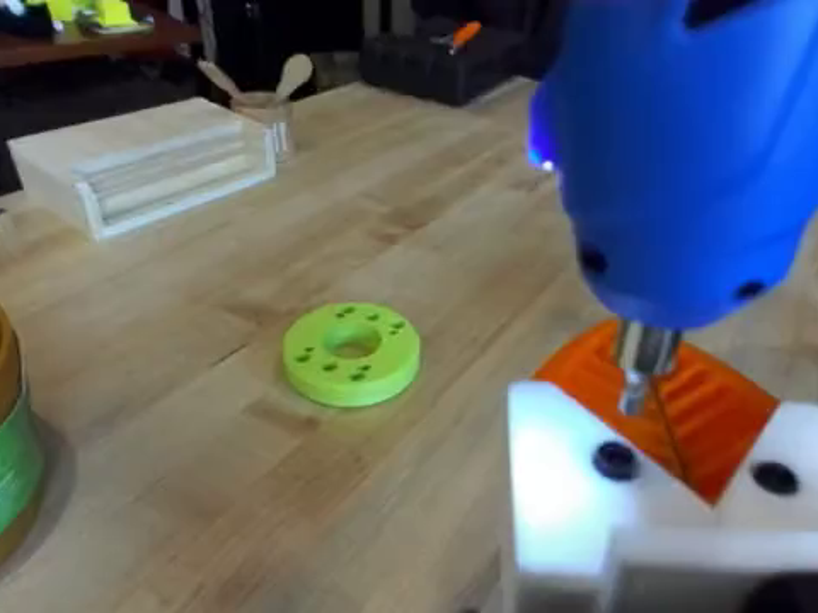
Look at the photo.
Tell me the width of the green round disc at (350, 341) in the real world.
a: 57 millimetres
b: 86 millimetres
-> b: 86 millimetres
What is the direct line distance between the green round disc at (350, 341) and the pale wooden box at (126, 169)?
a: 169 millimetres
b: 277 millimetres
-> b: 277 millimetres
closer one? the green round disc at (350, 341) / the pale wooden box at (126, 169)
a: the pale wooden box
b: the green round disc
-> b: the green round disc
